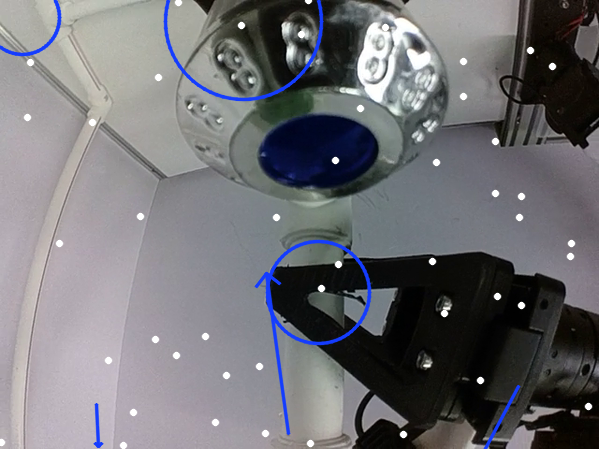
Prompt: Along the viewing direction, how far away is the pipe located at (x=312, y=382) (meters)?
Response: around 0.117 metres

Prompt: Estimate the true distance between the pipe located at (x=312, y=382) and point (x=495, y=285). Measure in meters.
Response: around 0.078 metres

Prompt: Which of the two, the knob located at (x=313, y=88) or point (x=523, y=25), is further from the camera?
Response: point (x=523, y=25)

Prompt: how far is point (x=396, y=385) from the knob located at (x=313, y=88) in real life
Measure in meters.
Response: around 0.097 metres

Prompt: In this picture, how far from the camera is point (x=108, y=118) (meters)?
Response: around 0.508 metres

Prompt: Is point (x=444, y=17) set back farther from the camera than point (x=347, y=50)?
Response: yes

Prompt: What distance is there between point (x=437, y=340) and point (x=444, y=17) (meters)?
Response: around 0.399 metres

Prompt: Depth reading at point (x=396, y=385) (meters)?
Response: around 0.100 metres

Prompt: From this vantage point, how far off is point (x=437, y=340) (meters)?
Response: around 0.100 metres

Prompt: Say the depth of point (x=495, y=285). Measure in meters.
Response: around 0.098 metres

